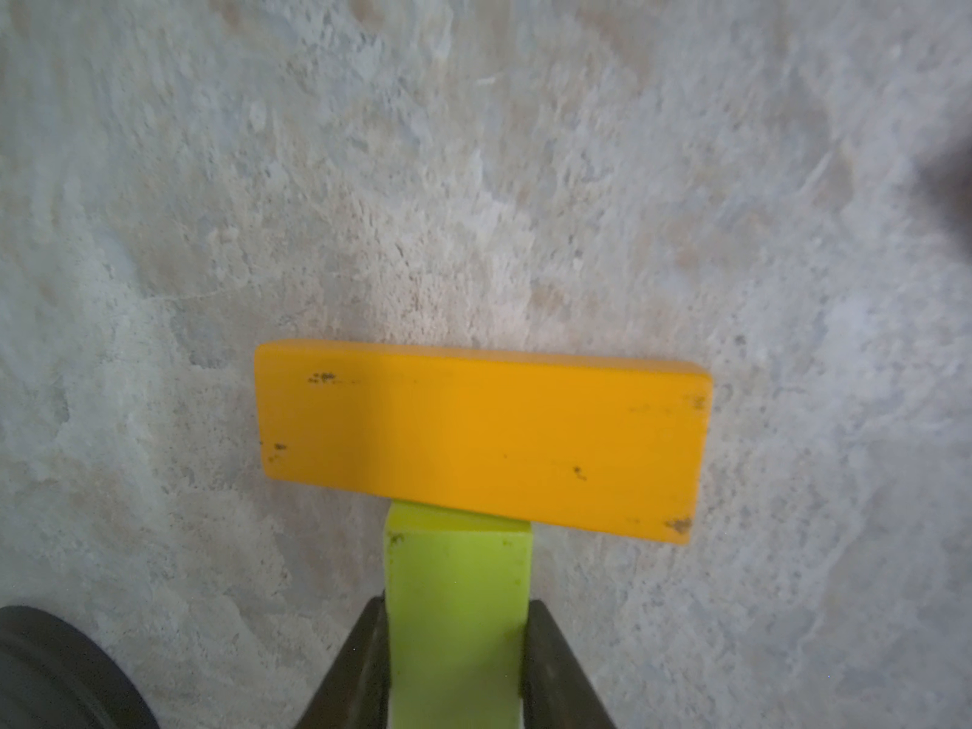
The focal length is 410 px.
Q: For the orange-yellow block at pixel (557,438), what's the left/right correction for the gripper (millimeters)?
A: Just about 17 millimeters to the right.
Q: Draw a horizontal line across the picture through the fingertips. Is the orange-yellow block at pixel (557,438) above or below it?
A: In the picture, the orange-yellow block at pixel (557,438) is above the fingertips.
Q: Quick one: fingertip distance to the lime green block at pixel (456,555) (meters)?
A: approx 0.027 meters
